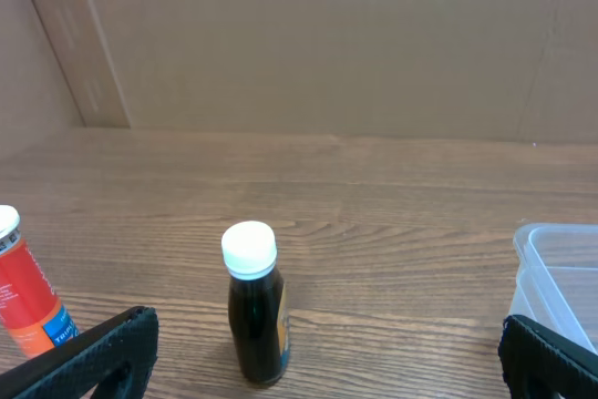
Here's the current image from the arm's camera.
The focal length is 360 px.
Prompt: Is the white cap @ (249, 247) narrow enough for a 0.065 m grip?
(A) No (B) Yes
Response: B

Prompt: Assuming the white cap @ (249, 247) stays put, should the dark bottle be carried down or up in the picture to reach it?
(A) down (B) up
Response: B

